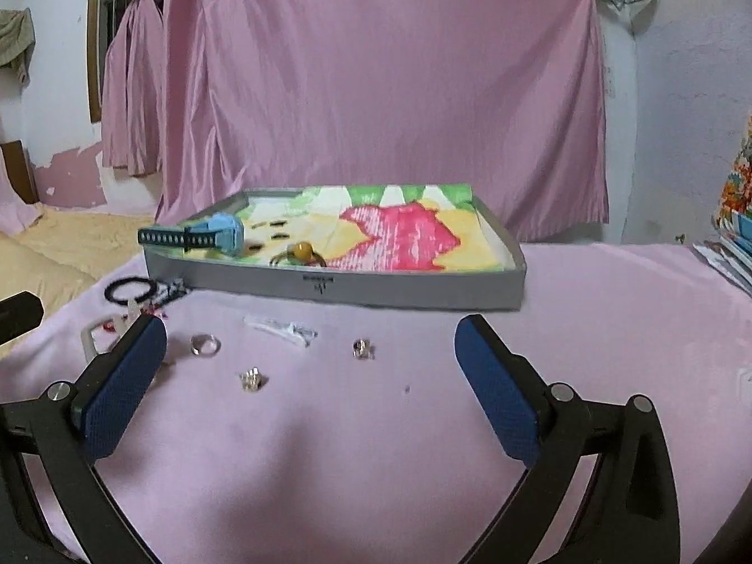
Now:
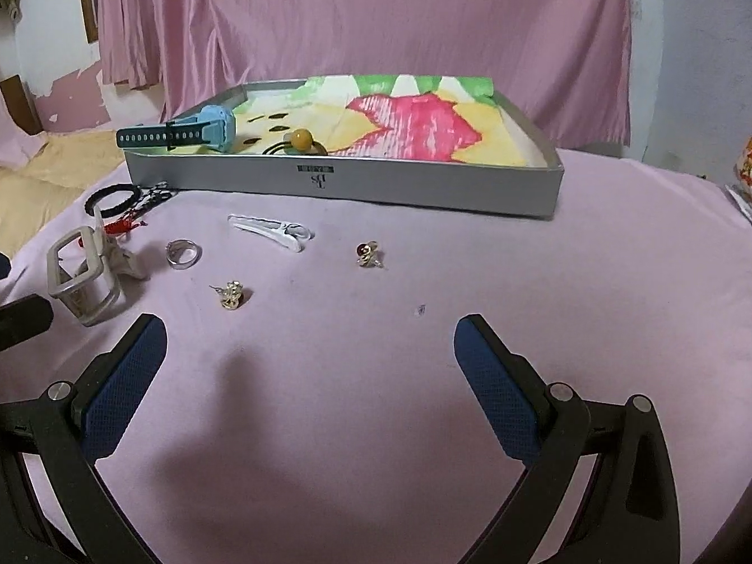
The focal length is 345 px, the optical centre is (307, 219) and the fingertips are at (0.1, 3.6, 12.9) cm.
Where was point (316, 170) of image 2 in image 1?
[318, 280]
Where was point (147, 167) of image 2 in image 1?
[165, 265]
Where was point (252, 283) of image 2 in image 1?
[268, 372]
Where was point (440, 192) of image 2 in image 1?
[422, 296]
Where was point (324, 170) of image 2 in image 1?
[325, 280]
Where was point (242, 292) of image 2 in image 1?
[260, 378]
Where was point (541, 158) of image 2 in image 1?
[511, 259]
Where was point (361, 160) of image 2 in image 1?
[356, 272]
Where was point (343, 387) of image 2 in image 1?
[348, 449]
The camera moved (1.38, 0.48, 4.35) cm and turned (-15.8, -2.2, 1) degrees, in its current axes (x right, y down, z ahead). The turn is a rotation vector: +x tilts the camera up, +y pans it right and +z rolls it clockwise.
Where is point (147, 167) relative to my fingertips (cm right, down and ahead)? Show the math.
Match in image 1: (165, 265)
Lens distortion: too large to triangulate
Depth by eye ~ 26.5 cm
Right of the camera ~ -13.5 cm
Down from the camera ~ -4.4 cm
Offset = (right, down, depth) - fingertips = (-13.5, -4.4, 26.5) - (0.1, 3.6, 12.9) = (-13.6, -8.0, 13.6) cm
Between the fingers? no
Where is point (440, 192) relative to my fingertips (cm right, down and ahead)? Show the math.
Match in image 1: (422, 296)
Lens distortion: small
With the camera's turn undone = (422, 296) rotated by (15.8, 2.2, -1) degrees = (435, 198)
Shift in y = 198 - 192 = 6 px, too small to triangulate
Depth by eye ~ 20.4 cm
Right of the camera ~ 8.3 cm
Down from the camera ~ -1.6 cm
Offset = (right, down, depth) - fingertips = (8.3, -1.6, 20.4) - (0.1, 3.6, 12.9) = (8.2, -5.2, 7.5) cm
Between the fingers? no
